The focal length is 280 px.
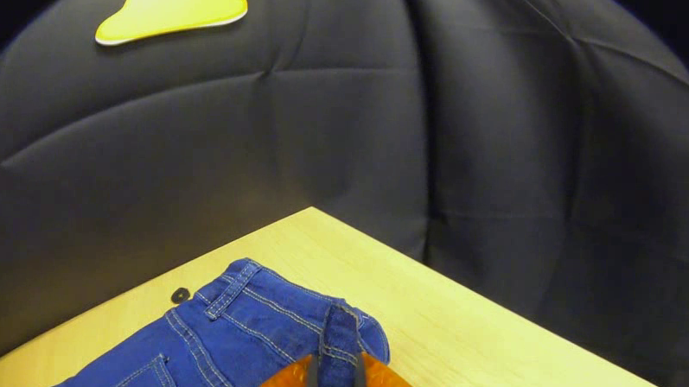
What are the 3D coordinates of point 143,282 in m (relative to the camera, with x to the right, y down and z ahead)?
(-0.269, 0.119, 0.277)

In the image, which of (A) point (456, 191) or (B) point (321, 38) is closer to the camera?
(B) point (321, 38)

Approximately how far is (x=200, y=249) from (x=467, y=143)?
46.5cm

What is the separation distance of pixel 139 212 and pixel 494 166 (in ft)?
1.731

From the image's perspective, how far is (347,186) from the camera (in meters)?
0.439

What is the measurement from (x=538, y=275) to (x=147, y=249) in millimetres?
644

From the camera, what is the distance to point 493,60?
380mm

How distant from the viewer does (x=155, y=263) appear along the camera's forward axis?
0.928ft

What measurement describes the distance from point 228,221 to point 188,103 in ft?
0.585

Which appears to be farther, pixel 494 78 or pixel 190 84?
pixel 494 78

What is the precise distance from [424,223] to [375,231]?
0.115 m

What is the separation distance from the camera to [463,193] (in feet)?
1.557

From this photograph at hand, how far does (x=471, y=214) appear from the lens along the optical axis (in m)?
0.473

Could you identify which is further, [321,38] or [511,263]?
[511,263]

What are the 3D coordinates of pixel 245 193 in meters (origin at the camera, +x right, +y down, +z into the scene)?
(-0.124, -0.004, 0.332)

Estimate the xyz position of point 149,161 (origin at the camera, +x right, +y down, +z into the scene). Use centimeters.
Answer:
(-19.8, -4.9, 23.5)

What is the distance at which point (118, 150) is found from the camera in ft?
0.673

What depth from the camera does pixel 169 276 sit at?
0.292 metres

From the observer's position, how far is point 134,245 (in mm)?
254

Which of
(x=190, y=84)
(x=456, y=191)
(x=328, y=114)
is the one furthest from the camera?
(x=456, y=191)

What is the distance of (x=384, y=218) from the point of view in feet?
1.664

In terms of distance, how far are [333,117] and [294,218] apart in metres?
0.171

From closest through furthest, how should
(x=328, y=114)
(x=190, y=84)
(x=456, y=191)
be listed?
(x=190, y=84), (x=328, y=114), (x=456, y=191)
